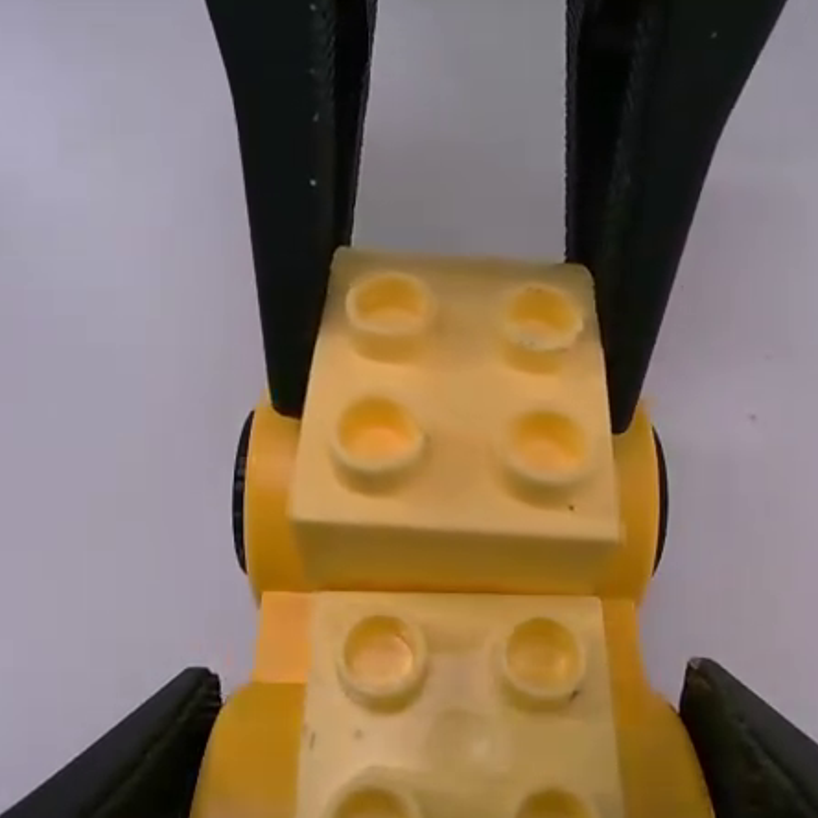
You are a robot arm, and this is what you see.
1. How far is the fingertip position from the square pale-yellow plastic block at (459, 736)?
The gap from the gripper tips to the square pale-yellow plastic block at (459, 736) is around 25 mm.
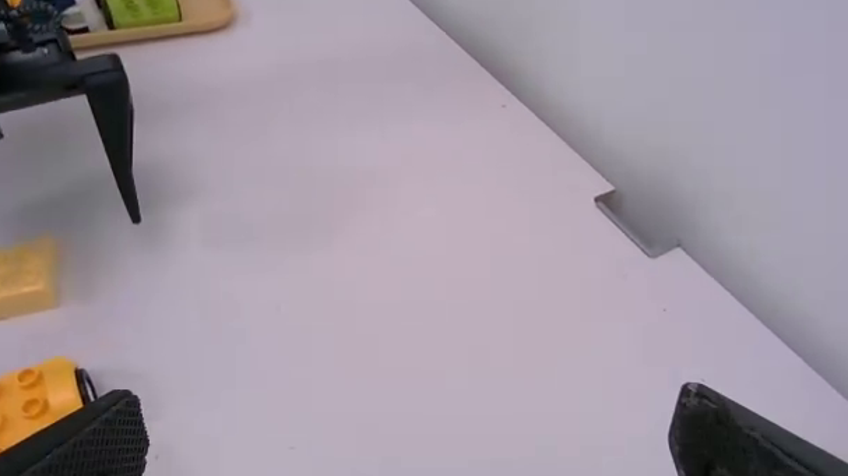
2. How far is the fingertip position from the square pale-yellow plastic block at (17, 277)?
The gap from the gripper tips to the square pale-yellow plastic block at (17, 277) is around 281 mm.
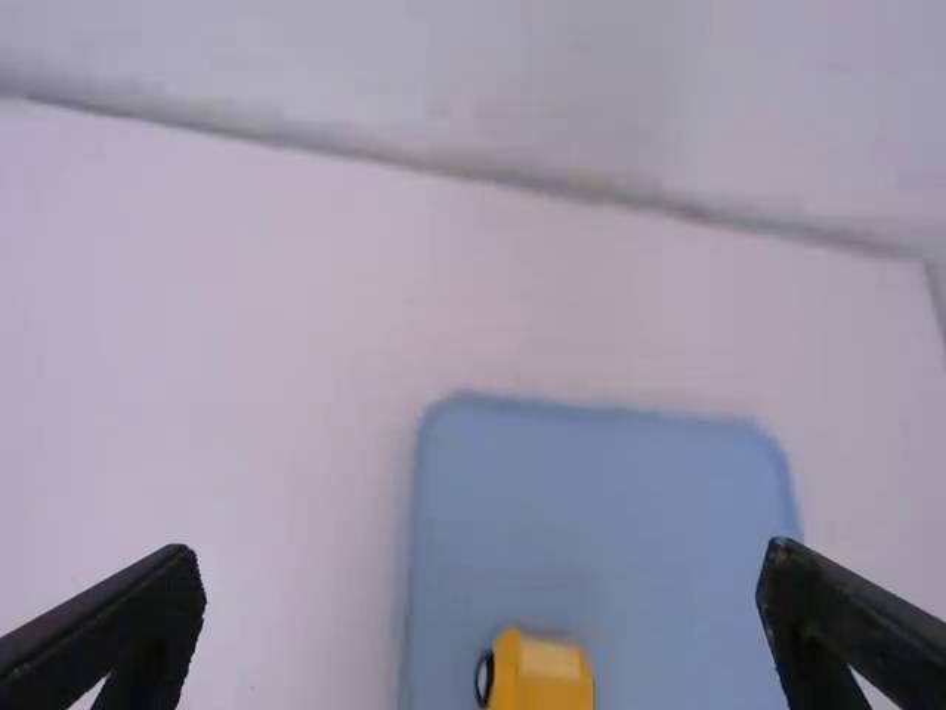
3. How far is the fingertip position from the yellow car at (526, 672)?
The gap from the gripper tips to the yellow car at (526, 672) is around 237 mm.
